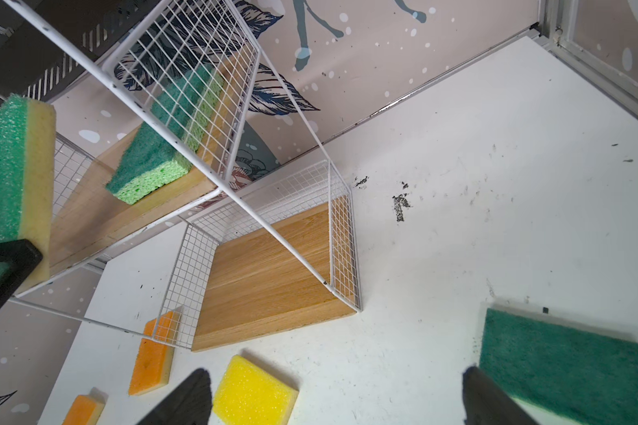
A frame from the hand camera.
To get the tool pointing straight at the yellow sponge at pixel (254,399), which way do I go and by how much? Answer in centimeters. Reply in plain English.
Roughly 10.0 centimetres left and 25.2 centimetres down.
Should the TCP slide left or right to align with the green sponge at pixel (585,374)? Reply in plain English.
That's right.
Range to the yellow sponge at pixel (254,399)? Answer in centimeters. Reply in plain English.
I'd say 34.4 centimetres.
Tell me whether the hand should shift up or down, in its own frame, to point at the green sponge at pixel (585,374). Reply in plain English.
Move the gripper down.
